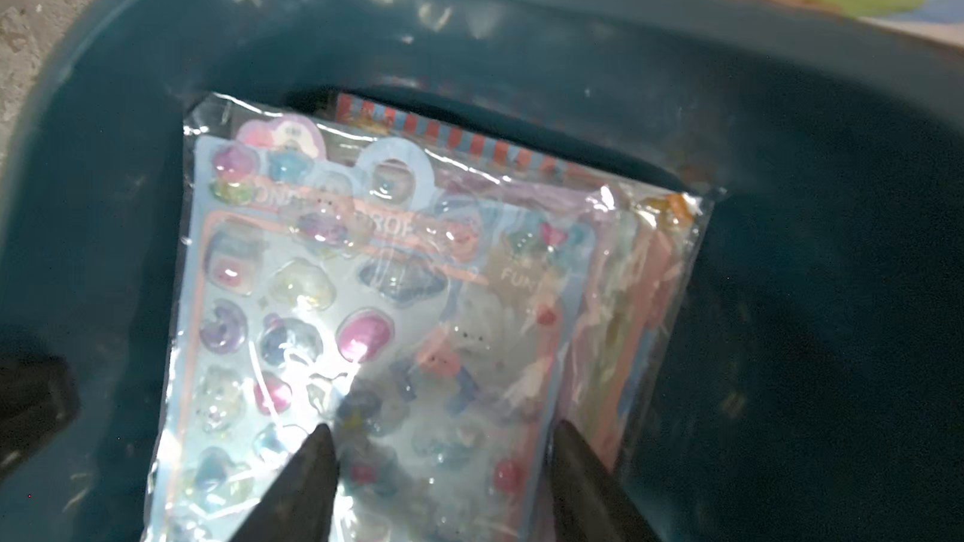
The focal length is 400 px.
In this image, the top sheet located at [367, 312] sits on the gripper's left.
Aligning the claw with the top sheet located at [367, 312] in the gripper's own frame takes 2 cm left and 3 cm up.
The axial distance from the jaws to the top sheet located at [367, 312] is 1 cm.
